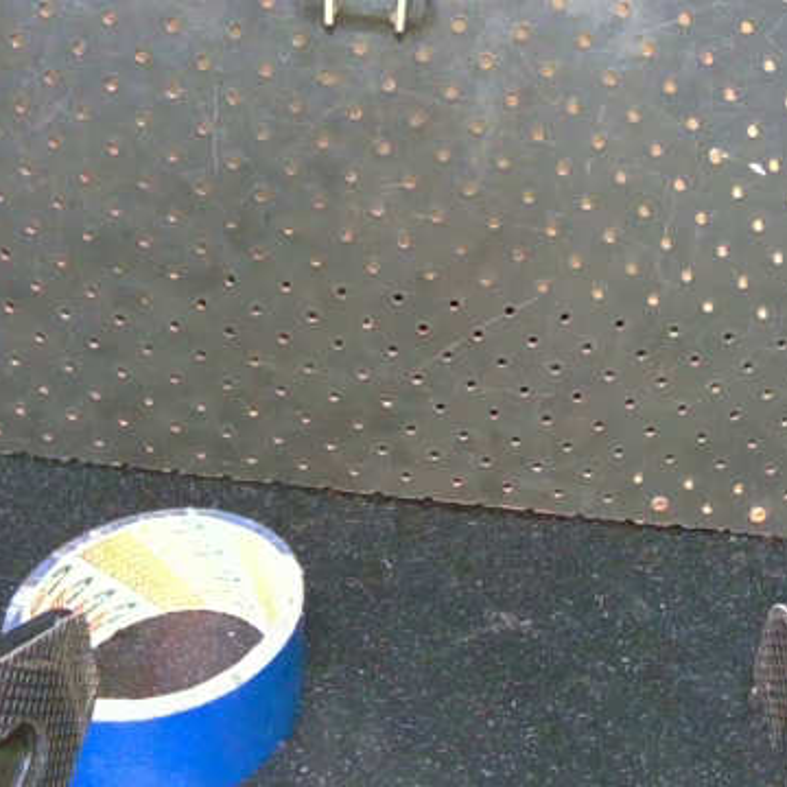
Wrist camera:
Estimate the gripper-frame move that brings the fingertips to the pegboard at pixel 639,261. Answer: 9.1 cm to the right, 2.5 cm down and 24.7 cm forward
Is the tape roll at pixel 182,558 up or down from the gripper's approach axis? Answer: down
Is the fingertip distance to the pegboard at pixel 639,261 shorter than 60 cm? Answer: yes
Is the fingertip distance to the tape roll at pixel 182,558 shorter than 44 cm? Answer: yes
